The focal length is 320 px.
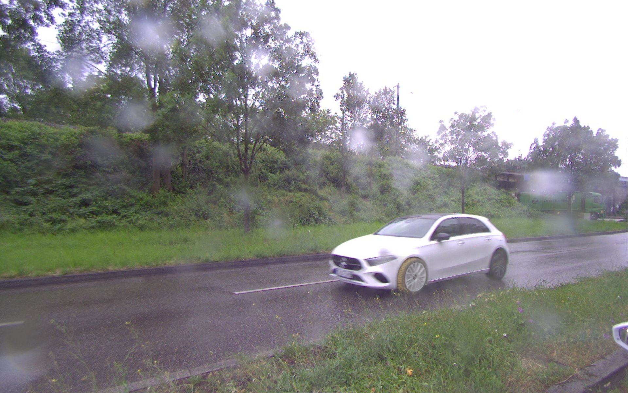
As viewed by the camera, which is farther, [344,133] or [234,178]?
[344,133]

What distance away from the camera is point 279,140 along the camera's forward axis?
12.9 meters

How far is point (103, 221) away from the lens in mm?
13237

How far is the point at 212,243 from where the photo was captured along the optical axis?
11299mm

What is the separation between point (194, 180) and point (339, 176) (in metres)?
10.2

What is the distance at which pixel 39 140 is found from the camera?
1747 cm

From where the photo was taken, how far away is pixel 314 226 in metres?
15.6

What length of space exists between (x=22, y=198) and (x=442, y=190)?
29.6m

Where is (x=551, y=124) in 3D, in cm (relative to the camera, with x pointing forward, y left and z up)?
(2934, -2145, 649)

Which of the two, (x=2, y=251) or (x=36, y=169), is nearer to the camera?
(x=2, y=251)

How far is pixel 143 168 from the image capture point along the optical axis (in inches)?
739

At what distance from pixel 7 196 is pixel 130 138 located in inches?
332

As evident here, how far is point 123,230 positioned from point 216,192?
6080 millimetres

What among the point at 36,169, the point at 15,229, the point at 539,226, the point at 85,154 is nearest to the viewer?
the point at 15,229

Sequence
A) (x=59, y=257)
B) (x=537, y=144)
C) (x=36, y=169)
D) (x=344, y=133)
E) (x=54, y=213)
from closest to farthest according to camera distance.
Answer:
(x=59, y=257)
(x=54, y=213)
(x=36, y=169)
(x=344, y=133)
(x=537, y=144)

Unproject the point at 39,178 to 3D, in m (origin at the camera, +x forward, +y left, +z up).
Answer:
(15.36, 13.21, 0.92)

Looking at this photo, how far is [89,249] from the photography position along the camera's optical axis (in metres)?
9.21

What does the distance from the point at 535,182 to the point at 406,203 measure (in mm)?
16663

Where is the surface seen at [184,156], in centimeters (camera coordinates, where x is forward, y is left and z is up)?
(2091, 853, 267)

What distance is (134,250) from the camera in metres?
8.98

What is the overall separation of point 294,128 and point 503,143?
14.5 metres

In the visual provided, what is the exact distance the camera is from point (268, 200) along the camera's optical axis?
19624mm

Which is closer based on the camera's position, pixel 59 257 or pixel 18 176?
pixel 59 257
